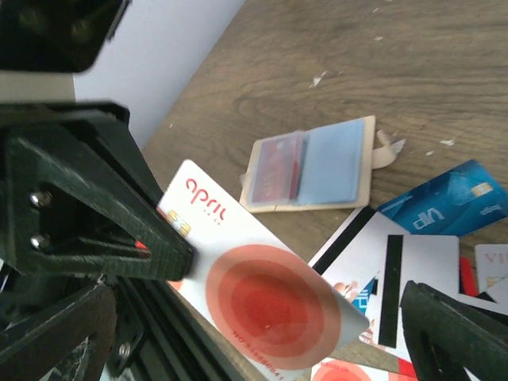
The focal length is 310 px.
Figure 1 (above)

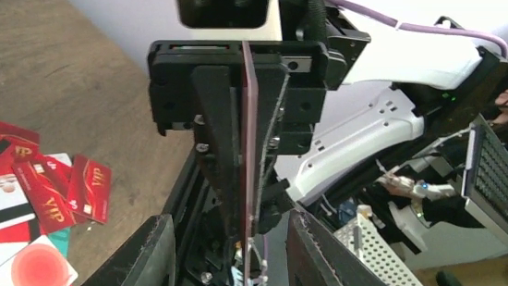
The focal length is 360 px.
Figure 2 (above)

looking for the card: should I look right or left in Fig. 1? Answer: Right
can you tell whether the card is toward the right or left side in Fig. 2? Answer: Left
